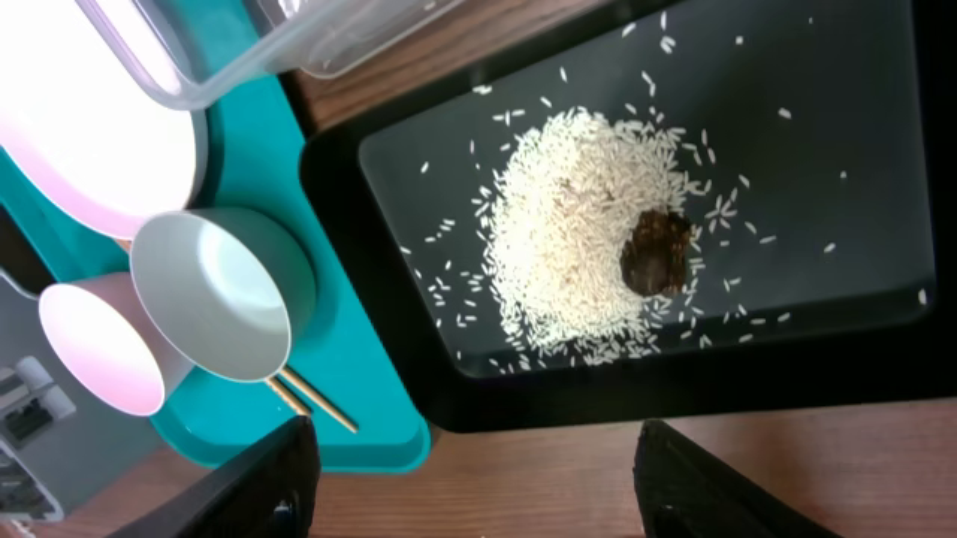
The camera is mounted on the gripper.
Operator: Where does the black tray seen at (839, 368) sit laterally compared with the fingertips, in centimeters?
Robot: 16.8 centimeters to the right
Operator: How far past the fingertips, in the pointing direction, is the black tray seen at (839, 368), in centimeters?
Robot: 11.2 centimeters
